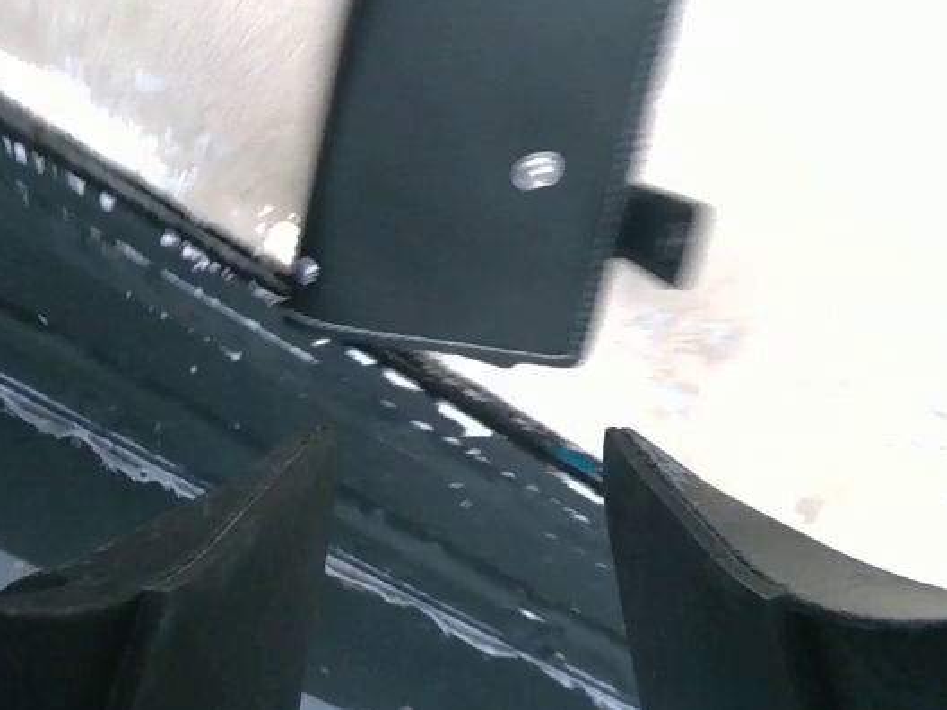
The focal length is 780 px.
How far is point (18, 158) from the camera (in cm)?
19.7
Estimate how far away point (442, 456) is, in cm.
23.9
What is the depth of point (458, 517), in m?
0.246
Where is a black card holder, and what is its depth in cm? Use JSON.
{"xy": [469, 225], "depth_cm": 20.2}
